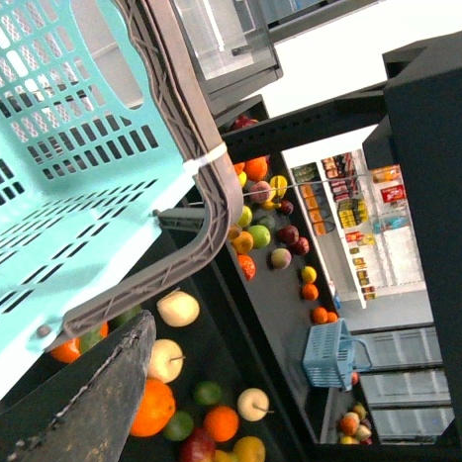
### What's the range from the camera to the pale teal basket at <66, 168>? In inches, please.
16.7

### Say whether the arm needs to shift left or right to align with the pale teal basket at <66, 168>.
left

